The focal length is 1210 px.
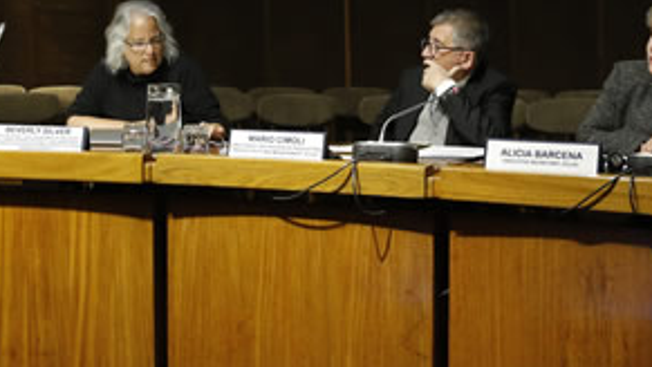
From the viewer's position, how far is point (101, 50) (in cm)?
753

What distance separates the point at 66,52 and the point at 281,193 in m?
5.31

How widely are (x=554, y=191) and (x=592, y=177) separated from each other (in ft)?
0.26

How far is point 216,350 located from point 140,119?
5.45 feet

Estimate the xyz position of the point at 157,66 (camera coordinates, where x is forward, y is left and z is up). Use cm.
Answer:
(403, 56, 39)

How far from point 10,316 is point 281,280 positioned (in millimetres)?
669

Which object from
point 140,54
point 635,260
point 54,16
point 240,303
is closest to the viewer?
point 635,260

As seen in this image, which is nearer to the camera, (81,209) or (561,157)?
(561,157)

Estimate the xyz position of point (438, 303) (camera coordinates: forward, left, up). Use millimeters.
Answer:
(2395, -222, -237)

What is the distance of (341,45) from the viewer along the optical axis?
7368mm

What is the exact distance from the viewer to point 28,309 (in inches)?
108

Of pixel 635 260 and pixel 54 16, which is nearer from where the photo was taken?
pixel 635 260

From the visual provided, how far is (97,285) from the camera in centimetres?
270

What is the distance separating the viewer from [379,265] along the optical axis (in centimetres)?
242

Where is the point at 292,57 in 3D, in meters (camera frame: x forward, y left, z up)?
(7.45, 0.21, 0.78)

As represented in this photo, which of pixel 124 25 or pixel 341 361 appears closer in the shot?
pixel 341 361

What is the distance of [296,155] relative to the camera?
2554 mm

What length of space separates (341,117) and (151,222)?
4600 millimetres

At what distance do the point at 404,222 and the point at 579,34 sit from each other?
4.81 metres

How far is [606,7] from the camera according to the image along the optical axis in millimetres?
6816

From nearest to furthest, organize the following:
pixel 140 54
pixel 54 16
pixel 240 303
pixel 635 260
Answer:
pixel 635 260, pixel 240 303, pixel 140 54, pixel 54 16

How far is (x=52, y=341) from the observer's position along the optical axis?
8.95 feet

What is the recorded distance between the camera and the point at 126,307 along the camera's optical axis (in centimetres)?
268
